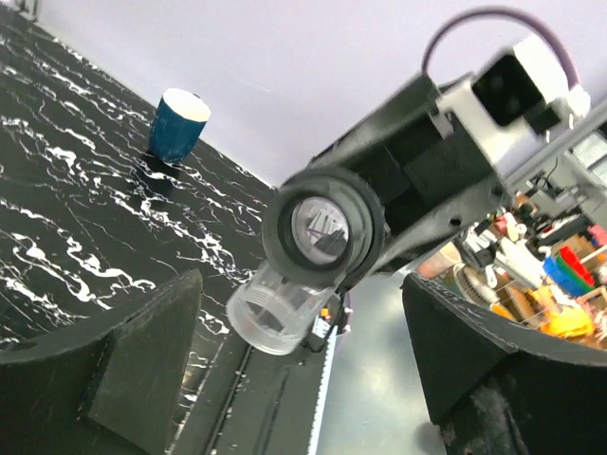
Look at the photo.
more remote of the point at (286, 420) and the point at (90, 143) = The point at (90, 143).
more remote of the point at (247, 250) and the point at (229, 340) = The point at (247, 250).
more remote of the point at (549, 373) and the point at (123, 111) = The point at (123, 111).
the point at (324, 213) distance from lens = 19.7cm.
